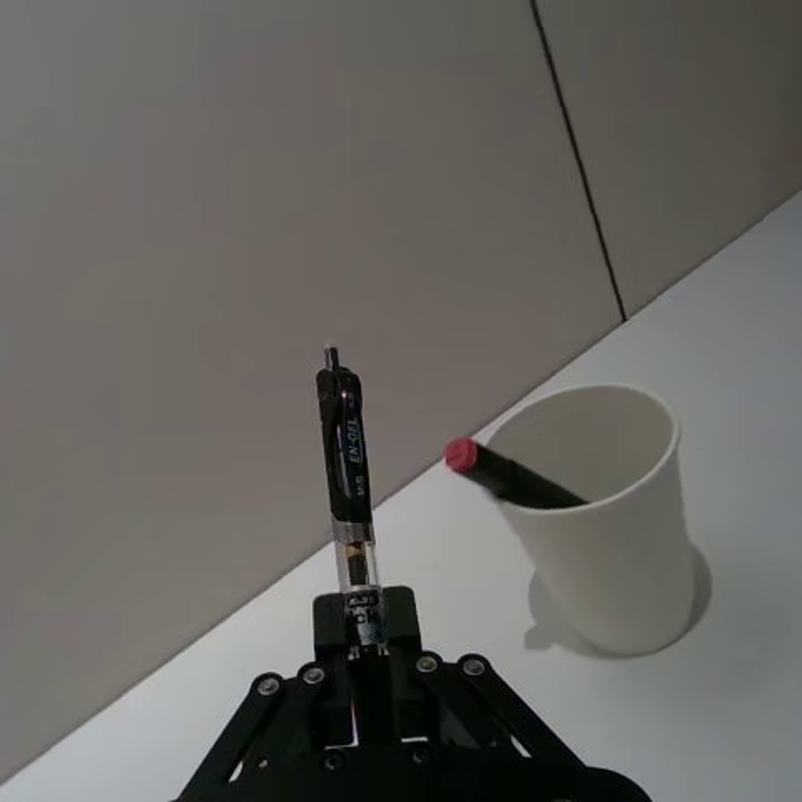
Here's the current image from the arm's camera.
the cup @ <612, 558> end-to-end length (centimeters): 12.7
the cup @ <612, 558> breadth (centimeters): 7.0
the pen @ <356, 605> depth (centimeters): 16.8
